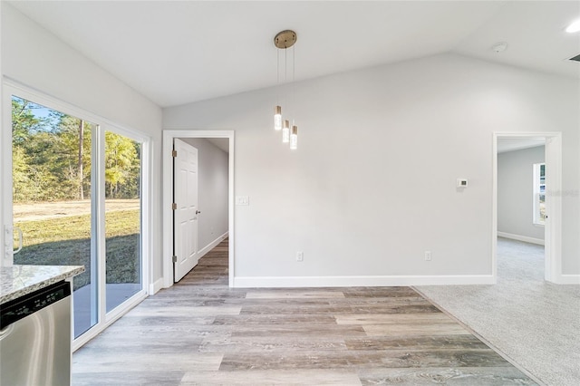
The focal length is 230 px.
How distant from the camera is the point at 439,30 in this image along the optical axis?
2.60 m

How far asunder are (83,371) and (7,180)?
141cm

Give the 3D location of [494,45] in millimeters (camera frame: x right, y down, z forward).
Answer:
(2529, -1822, 2852)

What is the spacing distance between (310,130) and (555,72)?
342 cm

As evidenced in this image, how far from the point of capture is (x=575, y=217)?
126 inches

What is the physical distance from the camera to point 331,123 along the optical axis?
313cm

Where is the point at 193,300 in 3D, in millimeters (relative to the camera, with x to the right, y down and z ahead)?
(-1146, 1275, 2736)

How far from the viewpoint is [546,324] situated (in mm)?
2234

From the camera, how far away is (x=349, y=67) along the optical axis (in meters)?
3.04

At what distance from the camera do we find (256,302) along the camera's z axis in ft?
8.84

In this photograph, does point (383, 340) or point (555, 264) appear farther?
point (555, 264)

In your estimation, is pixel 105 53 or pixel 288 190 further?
pixel 288 190

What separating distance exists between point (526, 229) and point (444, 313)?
576 cm

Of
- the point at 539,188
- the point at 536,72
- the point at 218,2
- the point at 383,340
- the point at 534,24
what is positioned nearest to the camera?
the point at 218,2

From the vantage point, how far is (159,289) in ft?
9.91

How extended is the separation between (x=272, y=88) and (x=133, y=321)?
123 inches

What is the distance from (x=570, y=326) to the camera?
2.20 m

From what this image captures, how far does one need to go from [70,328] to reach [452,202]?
393cm

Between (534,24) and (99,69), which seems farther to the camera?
(534,24)

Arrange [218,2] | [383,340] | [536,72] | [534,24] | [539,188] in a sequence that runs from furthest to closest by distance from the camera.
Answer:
[539,188] → [536,72] → [534,24] → [383,340] → [218,2]

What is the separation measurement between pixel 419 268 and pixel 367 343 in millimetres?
1665

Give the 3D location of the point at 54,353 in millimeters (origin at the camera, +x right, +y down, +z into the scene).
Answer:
(-1055, 722, 1034)

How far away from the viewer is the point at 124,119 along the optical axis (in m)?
2.40
